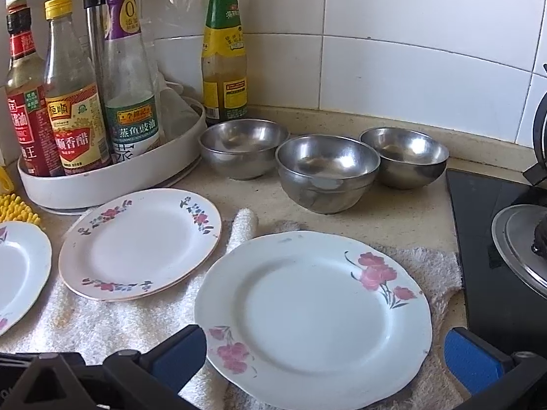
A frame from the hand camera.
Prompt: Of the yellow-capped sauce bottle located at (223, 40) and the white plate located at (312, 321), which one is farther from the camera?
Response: The yellow-capped sauce bottle

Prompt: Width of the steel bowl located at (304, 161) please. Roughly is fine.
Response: 0.10 m

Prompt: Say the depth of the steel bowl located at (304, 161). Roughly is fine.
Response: 0.41 m

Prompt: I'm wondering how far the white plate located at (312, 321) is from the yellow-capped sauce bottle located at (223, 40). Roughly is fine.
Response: 0.40 m

